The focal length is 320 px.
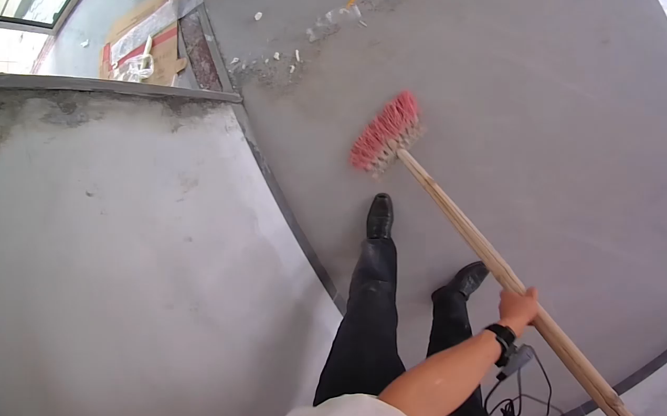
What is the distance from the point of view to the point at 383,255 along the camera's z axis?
40.19 inches

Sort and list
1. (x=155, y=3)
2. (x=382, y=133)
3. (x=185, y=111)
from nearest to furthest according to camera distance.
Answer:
(x=185, y=111)
(x=382, y=133)
(x=155, y=3)

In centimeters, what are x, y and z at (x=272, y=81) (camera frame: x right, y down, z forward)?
(-25.5, -48.2, 118.5)

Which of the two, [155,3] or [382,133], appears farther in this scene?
[155,3]

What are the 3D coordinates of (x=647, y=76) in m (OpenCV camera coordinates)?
(1.517, -0.630, 0.911)

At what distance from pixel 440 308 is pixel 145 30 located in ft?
6.00

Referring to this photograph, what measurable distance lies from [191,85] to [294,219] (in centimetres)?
73.4

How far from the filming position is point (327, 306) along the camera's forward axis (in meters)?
1.14

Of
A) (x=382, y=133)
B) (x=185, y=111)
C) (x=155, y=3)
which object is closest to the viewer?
(x=185, y=111)

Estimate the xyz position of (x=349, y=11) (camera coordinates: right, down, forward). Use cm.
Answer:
(3.0, -72.9, 104.5)

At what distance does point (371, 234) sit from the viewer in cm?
115.6

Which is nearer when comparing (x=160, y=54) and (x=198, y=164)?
(x=198, y=164)

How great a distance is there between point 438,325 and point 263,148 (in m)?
0.92

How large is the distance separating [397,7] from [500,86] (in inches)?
18.82

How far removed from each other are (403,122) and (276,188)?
1.784ft

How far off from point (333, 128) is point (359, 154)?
0.14 metres

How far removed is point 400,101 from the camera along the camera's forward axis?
41.26 inches

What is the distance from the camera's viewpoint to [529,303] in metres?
0.48

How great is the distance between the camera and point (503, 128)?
3.269 ft

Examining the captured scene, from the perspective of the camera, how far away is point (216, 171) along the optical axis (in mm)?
936

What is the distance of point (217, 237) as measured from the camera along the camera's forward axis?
0.84 m

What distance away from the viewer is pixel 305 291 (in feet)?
3.54
